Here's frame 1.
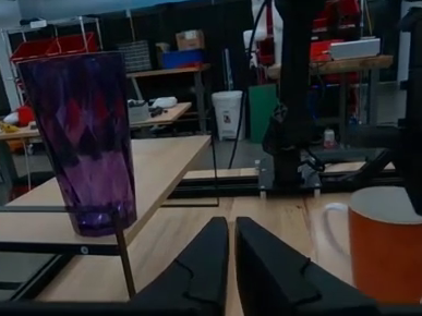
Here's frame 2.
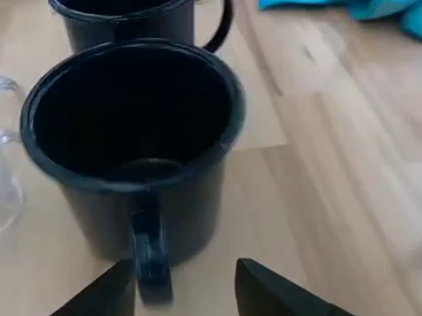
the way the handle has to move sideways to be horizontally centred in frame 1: left.
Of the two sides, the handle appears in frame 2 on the left.
